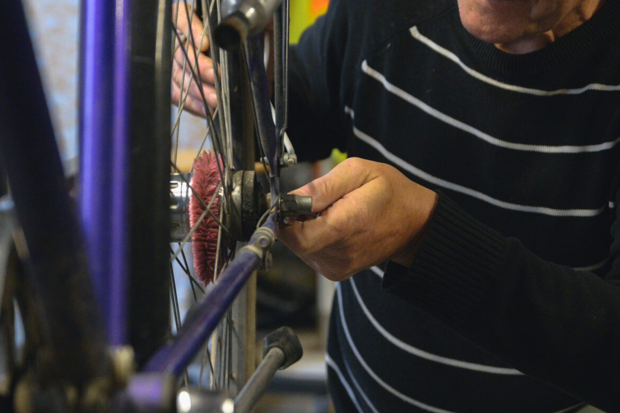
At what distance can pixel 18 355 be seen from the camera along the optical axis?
0.42 metres

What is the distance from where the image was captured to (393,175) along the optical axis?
705 millimetres

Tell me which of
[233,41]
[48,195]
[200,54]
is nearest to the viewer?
[48,195]

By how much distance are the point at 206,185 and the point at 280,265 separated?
1.50m

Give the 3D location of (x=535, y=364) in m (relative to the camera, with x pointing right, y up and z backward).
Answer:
(0.16, -0.11, -0.73)

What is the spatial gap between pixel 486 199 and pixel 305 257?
278mm

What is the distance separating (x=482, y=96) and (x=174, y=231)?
1.17 ft

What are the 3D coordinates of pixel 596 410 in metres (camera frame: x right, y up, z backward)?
(0.25, -0.18, -0.89)

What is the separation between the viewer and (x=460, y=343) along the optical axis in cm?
95

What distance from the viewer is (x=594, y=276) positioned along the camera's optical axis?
2.46 ft

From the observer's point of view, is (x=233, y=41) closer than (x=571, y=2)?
Yes

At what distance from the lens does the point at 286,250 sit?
2.20m

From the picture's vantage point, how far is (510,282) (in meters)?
0.71

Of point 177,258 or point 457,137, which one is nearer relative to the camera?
point 177,258

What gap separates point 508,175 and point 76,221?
0.58m

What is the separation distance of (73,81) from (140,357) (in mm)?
1764

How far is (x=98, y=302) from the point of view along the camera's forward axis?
44 cm

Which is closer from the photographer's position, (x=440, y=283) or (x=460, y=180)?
(x=440, y=283)

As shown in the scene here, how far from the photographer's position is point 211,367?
81 centimetres

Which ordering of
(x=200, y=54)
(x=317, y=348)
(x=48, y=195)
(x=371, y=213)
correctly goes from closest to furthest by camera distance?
(x=48, y=195) < (x=371, y=213) < (x=200, y=54) < (x=317, y=348)

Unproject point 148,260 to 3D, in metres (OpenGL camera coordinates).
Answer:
(-0.07, -0.02, -0.47)

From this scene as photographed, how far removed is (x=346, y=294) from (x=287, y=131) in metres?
0.19

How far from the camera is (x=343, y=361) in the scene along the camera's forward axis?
43.0 inches
